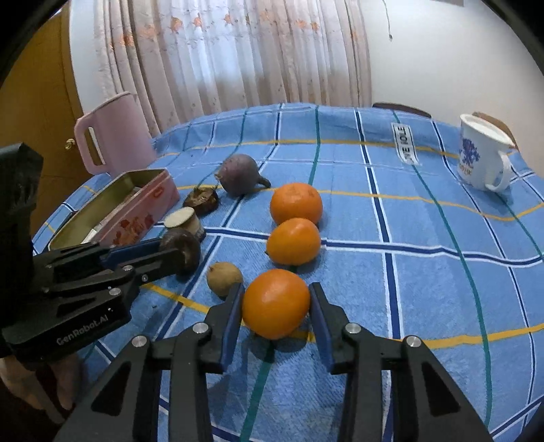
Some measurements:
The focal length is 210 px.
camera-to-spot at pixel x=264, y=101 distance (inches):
48
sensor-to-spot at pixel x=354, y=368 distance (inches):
2
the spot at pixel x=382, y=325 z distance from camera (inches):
4
